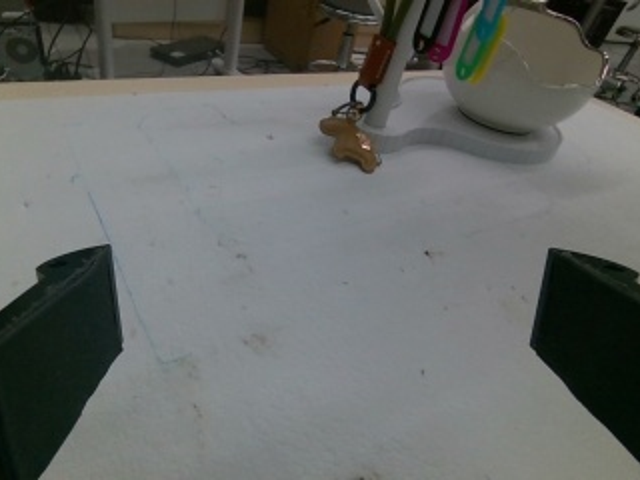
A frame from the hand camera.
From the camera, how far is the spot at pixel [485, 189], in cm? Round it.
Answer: about 35 cm
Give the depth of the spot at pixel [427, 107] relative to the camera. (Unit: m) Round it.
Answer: about 0.43 m
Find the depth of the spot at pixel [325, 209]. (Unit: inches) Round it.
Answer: about 11 in
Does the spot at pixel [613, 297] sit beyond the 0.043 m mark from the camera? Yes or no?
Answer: yes
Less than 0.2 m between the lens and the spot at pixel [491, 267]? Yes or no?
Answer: no
